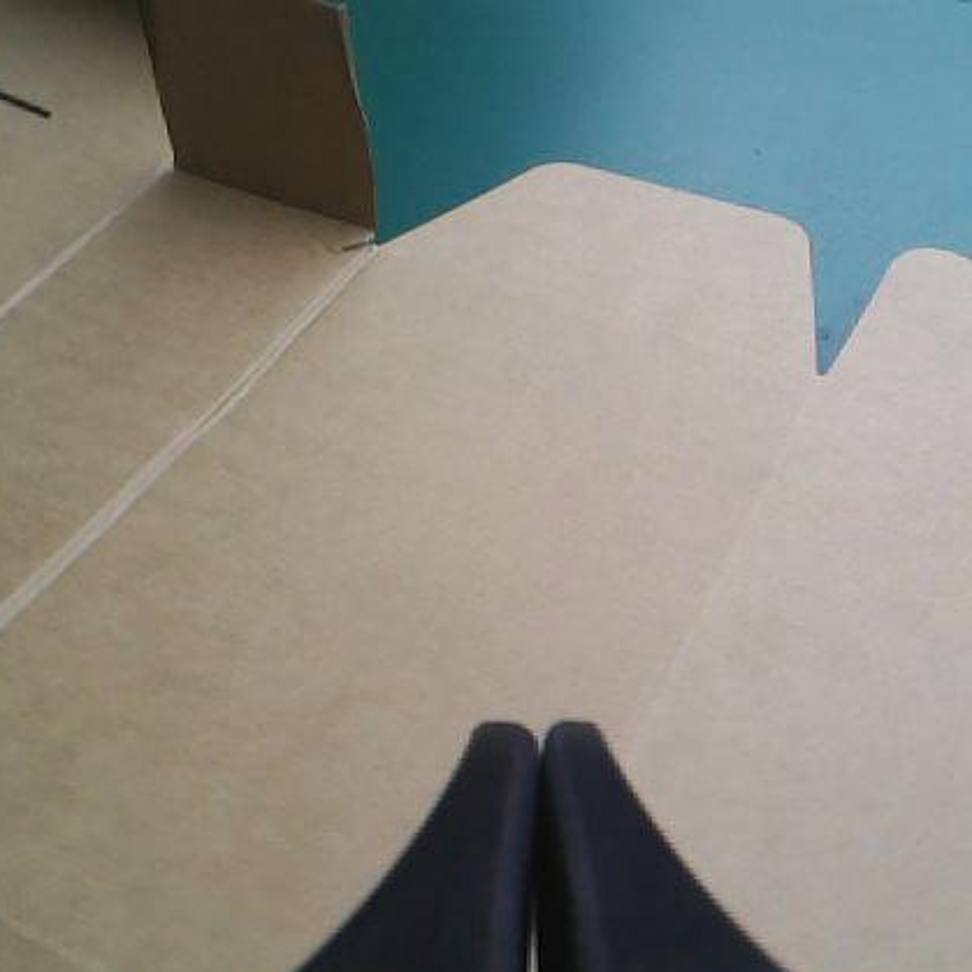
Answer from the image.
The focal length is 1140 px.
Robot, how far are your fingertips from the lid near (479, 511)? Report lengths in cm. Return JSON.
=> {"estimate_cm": 25.1}
